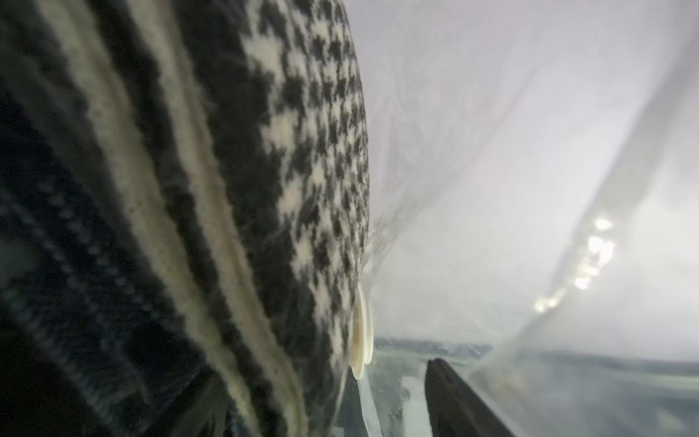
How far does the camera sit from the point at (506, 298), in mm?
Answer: Estimated at 626 mm.
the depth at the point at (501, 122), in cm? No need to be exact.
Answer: Somewhere near 47 cm.
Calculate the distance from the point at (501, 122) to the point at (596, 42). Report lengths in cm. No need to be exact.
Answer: My estimate is 14 cm.
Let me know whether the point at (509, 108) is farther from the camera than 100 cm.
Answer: No
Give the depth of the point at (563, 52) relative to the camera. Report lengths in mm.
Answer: The point at (563, 52) sits about 420 mm away.
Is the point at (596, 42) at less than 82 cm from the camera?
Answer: Yes
